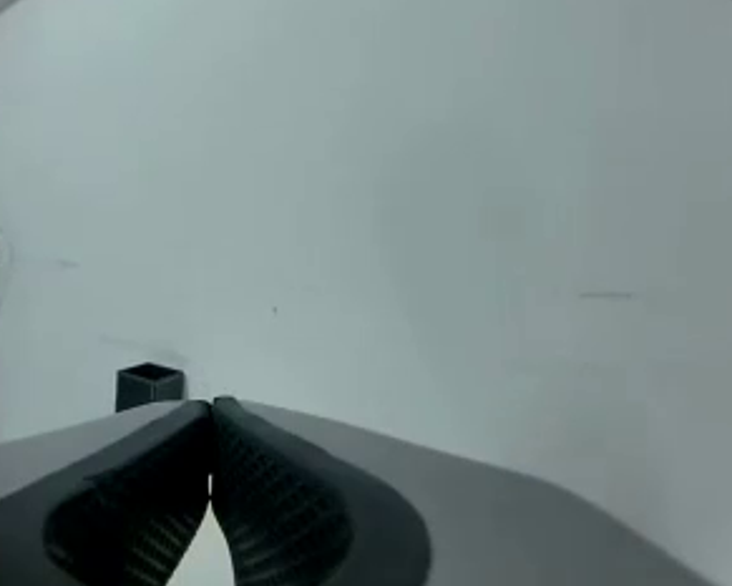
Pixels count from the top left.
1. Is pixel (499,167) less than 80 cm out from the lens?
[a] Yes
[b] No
a
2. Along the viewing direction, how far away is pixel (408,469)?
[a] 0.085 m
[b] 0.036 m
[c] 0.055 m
a
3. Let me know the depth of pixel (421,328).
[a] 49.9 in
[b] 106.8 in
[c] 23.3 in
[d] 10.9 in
c
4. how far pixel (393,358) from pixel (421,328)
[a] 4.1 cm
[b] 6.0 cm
b
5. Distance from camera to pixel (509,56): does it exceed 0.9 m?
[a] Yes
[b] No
b
